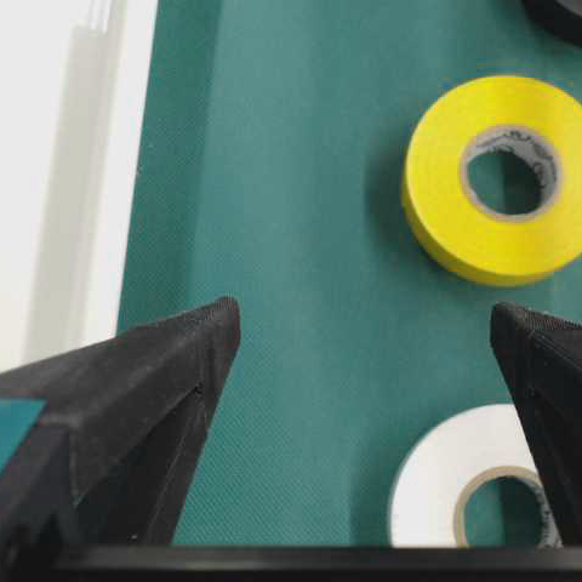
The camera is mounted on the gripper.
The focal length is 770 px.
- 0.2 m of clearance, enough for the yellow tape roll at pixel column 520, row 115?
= yes
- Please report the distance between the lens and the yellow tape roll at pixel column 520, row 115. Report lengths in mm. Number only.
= 275
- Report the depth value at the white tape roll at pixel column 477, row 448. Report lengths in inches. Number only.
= 9.8
